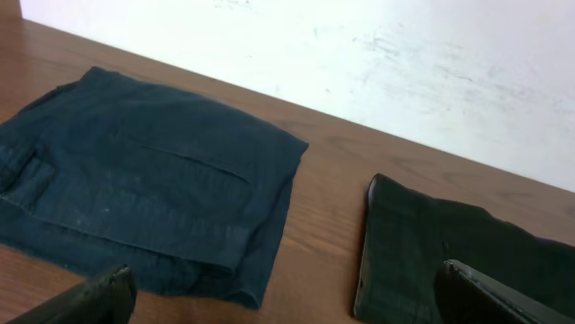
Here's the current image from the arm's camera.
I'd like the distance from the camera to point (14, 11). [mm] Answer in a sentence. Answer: I'd estimate 577 millimetres.
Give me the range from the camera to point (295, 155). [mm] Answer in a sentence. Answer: It's about 382 millimetres away.
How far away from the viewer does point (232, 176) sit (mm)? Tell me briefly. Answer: Around 307 millimetres.
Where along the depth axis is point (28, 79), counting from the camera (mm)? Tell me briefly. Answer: 429 millimetres from the camera.
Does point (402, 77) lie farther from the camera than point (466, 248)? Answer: Yes.
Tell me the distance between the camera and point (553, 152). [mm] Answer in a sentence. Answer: The camera is 587 millimetres from point (553, 152).
